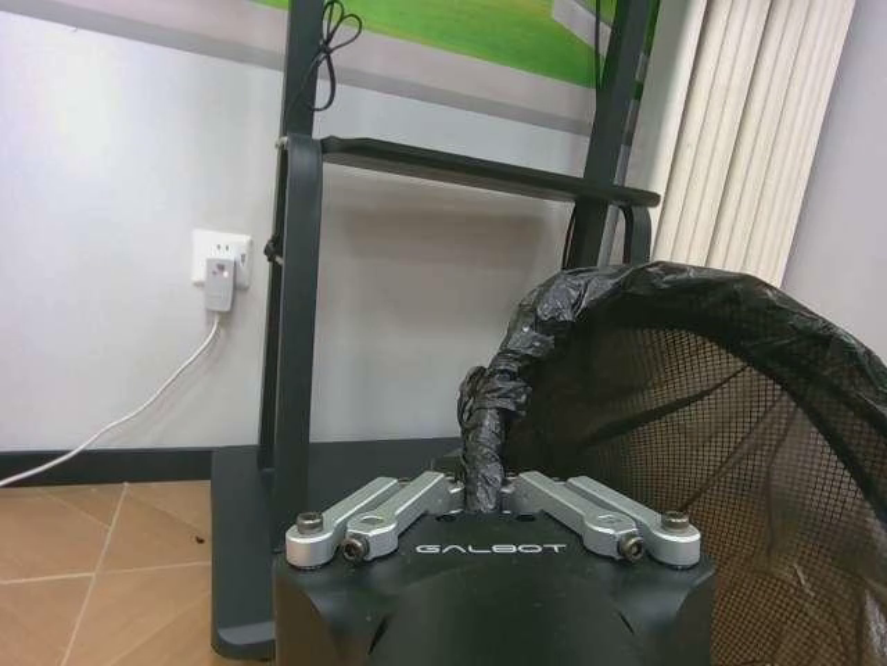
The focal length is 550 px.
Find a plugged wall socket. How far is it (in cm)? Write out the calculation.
Pixel: (204, 255)
Opposite edges: (192, 255), (251, 261)
Size in the image = √((251 - 192)² + (261 - 255)²) = 59 px
Real size ≈ 9.0 cm
Distance from the camera = focal length × real size / size in the image = 550 × 9.0 / 59 = 83.9 cm
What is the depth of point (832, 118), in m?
1.065
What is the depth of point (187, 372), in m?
0.917
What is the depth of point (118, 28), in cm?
75.8
